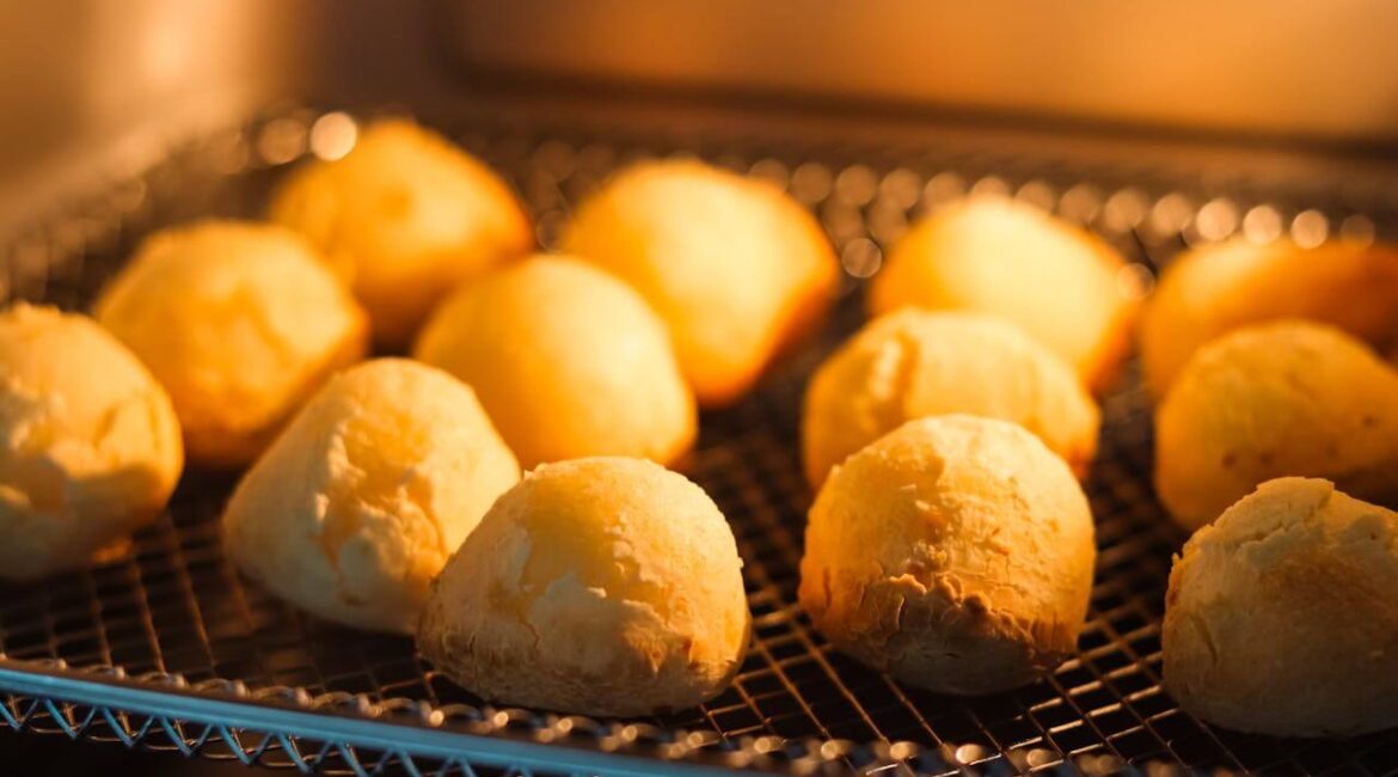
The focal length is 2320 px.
**i need the depth for the cheese bread ball @ <594, 594>**
0.343 m

**Checking: how far is the spot at <422, 464> from the cheese bread ball @ <594, 594>?**
0.045 m

**How far is the spot at <988, 340> from where the picture was taken?**
0.411 m

**Which object lies further away from the lens, the spot at <422, 464> or the spot at <201, 489>?**
The spot at <201, 489>

